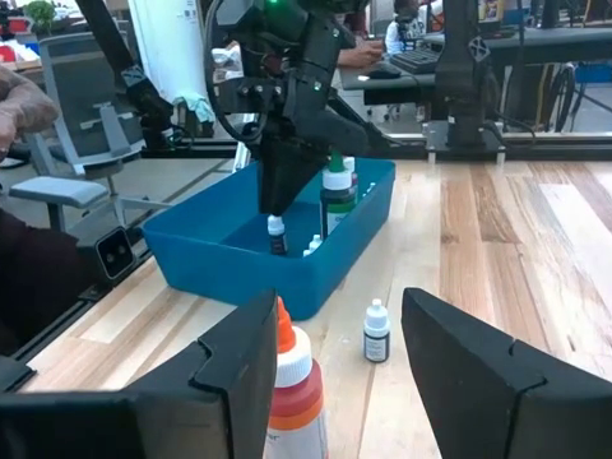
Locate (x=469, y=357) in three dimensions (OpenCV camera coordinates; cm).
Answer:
(2.8, 2.2, 7.1)

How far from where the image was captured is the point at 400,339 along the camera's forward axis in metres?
0.33

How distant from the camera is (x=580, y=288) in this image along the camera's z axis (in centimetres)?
36.4

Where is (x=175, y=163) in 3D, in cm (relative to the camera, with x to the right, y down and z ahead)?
(-26.5, -13.3, 83.4)

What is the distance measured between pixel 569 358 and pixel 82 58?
5.253 feet

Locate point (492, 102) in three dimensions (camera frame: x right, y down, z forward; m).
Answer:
(0.301, -0.204, 0.670)

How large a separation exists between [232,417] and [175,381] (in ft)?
0.03

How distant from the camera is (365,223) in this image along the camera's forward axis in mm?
433

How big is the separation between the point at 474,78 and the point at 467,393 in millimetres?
652

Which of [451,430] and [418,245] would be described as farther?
[418,245]

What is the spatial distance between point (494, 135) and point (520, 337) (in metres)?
0.47

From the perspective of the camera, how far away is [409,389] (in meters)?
0.28

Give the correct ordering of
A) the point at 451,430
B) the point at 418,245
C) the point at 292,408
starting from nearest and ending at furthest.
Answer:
the point at 451,430 → the point at 292,408 → the point at 418,245

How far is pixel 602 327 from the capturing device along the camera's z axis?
320 millimetres

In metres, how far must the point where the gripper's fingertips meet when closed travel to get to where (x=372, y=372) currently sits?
0.21

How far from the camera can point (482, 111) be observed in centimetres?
66.7

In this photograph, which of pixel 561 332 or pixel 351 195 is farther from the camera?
pixel 351 195

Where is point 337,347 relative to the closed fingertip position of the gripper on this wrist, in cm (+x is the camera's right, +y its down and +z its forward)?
(1.6, 7.3, 21.6)

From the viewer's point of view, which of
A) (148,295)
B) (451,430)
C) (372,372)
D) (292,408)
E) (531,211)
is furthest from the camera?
(531,211)

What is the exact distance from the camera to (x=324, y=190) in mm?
400

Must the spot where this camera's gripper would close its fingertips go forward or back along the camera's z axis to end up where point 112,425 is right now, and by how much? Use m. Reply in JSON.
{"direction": "back", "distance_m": 0.074}

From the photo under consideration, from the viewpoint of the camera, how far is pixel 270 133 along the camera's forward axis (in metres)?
0.35

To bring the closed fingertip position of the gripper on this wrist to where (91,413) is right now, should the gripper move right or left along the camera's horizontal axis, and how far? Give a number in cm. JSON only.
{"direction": "left", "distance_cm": 2.7}

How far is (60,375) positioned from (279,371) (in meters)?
0.23

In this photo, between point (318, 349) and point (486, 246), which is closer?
point (318, 349)

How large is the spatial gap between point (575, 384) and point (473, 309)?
0.31m

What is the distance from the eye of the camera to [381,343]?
0.30 m
